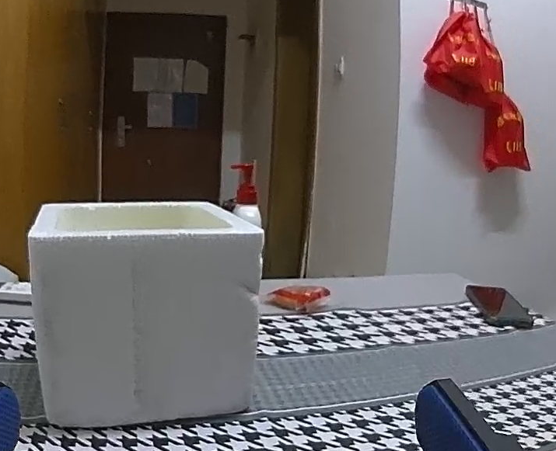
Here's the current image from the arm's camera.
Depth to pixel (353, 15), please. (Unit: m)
Depth: 1.932 metres.
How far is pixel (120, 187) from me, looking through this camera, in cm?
Depth: 393.6 centimetres.
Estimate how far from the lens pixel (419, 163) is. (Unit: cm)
I'd say 166.7 centimetres.
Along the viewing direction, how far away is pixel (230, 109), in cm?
407.4 centimetres from the camera.
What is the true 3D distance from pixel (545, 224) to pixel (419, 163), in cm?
75.1 centimetres or so.
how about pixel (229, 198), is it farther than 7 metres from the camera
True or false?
False
